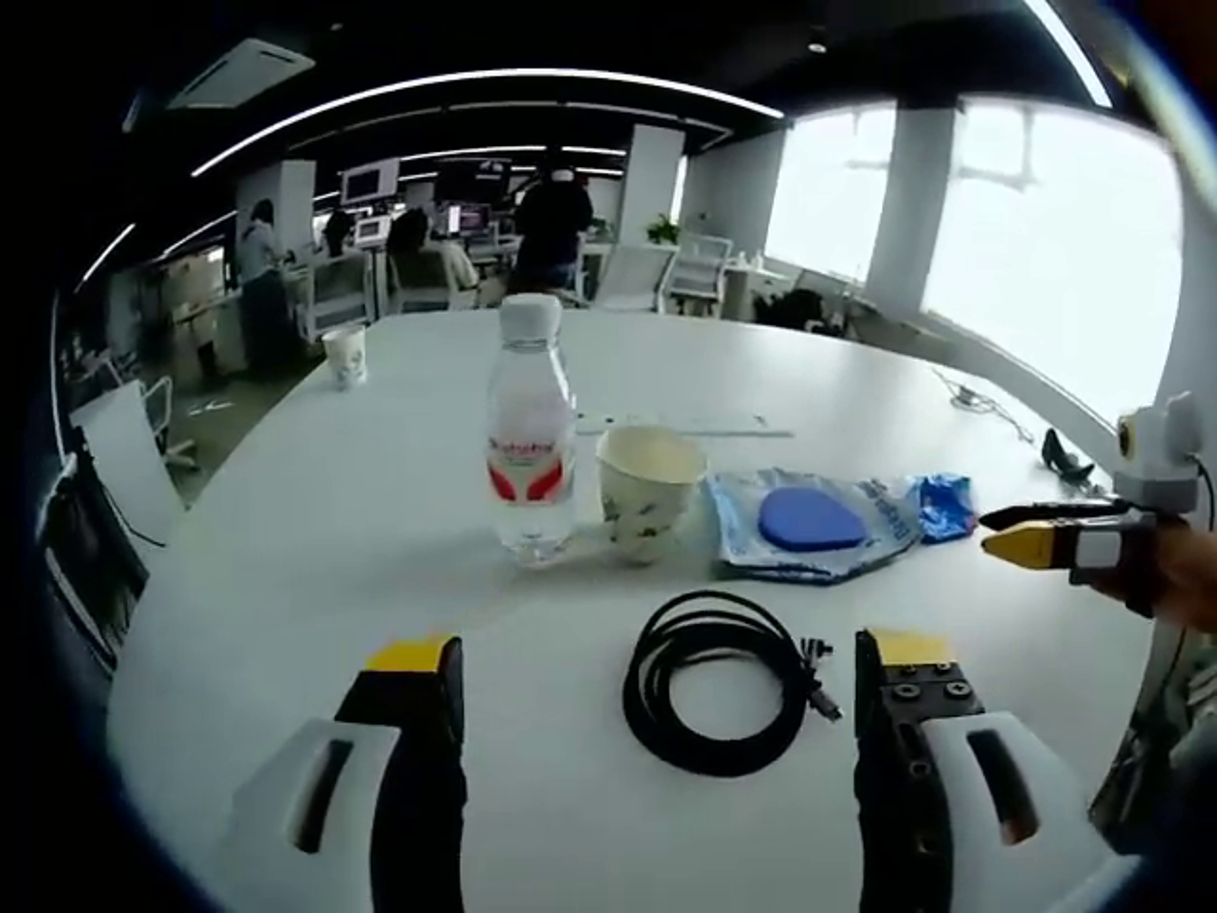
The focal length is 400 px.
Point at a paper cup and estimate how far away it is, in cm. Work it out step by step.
Pixel: (653, 466)
Endpoints: (651, 427), (651, 562)
Size in pixels = 562 - 427 = 135 px
True size ≈ 9.6 cm
Depth = focal length · true size / size in pixels = 400 · 9.6 / 135 = 28.4 cm
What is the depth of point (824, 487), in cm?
38.1
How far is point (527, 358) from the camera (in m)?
0.197
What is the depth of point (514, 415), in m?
0.203
